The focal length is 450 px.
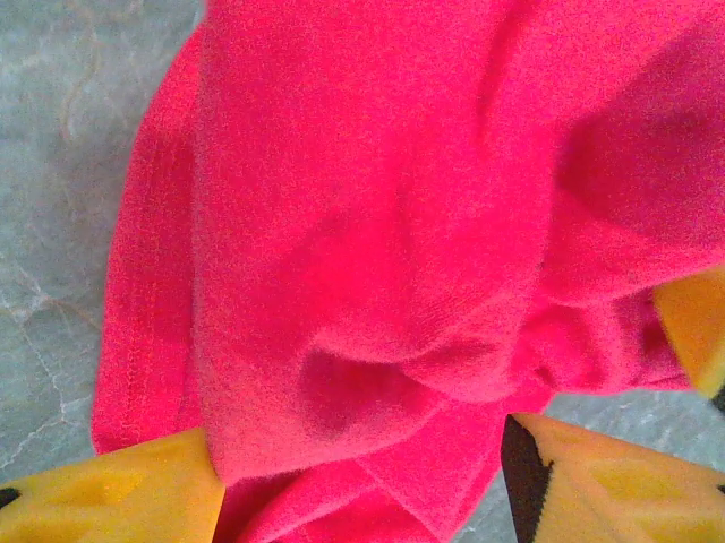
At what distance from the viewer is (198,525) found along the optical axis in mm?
80

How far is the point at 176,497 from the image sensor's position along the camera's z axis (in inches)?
2.80

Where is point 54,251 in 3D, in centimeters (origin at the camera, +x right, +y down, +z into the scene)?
(-9.6, -0.7, 14.0)

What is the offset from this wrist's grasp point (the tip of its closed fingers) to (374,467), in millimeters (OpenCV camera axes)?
(6, 41, 78)

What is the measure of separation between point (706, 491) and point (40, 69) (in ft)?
0.590

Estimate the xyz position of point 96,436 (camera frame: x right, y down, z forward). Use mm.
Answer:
(-89, 56, 152)

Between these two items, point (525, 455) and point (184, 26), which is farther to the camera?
point (184, 26)

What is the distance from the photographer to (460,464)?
0.184m

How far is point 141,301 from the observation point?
148mm

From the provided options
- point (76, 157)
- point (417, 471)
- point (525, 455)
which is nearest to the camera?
point (525, 455)

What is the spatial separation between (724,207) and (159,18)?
166 millimetres

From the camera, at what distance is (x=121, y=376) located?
15.1 centimetres

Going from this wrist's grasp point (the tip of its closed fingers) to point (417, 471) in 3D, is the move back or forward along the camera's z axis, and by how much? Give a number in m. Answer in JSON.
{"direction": "forward", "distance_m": 0.084}

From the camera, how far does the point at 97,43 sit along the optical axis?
0.134 metres

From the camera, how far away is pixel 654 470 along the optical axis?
0.224 ft

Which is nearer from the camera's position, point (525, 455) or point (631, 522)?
point (631, 522)

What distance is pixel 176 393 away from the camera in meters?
0.158

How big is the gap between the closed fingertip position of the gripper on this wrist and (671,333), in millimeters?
99

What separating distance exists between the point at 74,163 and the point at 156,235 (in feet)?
0.106

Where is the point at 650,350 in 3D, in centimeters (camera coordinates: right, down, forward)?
(10.1, 2.7, 15.2)

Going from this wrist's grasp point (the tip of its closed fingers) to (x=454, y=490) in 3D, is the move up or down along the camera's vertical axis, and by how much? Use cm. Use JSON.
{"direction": "down", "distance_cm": 5.7}

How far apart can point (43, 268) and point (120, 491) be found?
0.320ft

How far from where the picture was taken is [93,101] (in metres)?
0.136

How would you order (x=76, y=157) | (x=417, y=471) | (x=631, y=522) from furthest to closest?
(x=417, y=471), (x=76, y=157), (x=631, y=522)

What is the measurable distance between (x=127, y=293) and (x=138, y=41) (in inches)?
3.16

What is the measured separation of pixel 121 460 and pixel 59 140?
0.107 metres

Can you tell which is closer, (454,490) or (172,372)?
(172,372)
